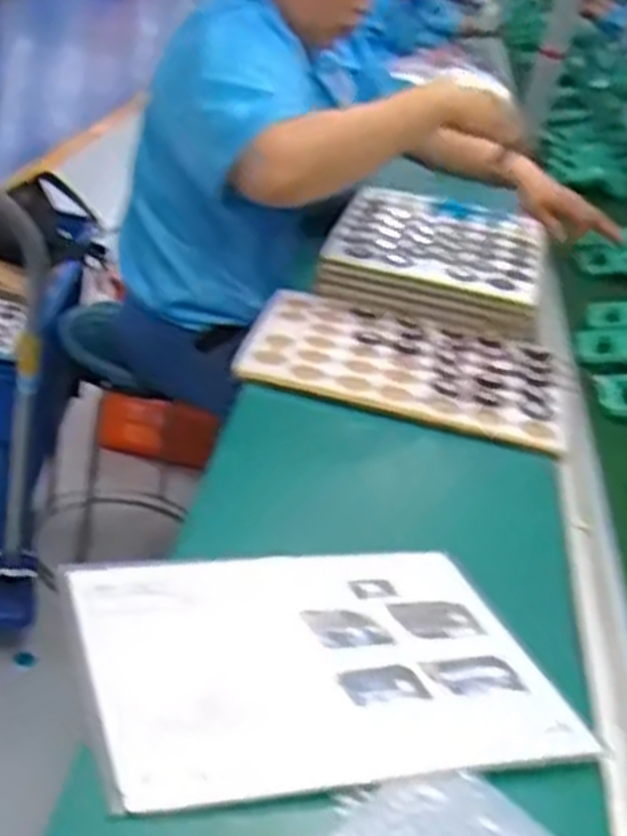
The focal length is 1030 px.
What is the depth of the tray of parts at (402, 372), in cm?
107.5
